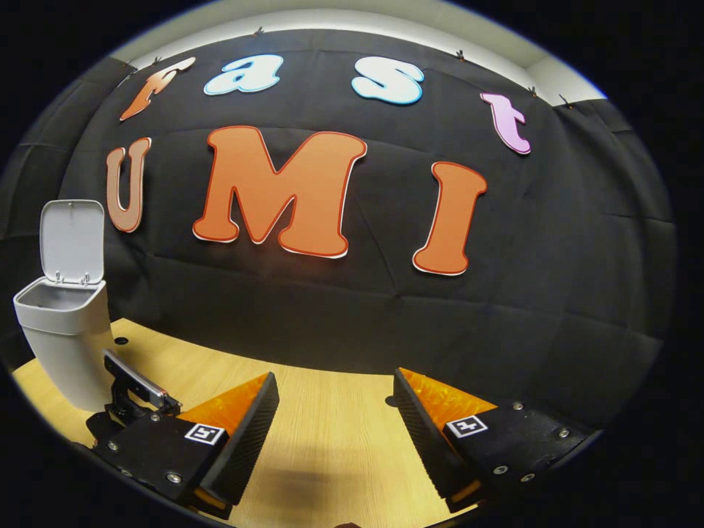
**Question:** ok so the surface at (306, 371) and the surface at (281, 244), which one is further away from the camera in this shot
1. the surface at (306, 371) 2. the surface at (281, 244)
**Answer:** 1

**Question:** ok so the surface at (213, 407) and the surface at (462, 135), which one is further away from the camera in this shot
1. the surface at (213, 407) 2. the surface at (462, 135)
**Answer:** 2

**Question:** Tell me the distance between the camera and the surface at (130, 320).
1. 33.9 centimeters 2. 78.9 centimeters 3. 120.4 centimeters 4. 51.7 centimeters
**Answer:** 4

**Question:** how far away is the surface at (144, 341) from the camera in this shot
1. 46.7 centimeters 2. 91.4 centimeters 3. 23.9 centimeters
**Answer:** 1

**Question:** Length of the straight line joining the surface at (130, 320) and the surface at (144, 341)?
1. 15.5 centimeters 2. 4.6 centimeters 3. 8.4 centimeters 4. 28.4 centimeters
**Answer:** 1

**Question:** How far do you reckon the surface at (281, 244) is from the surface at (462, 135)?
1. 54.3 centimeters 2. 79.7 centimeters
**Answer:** 1

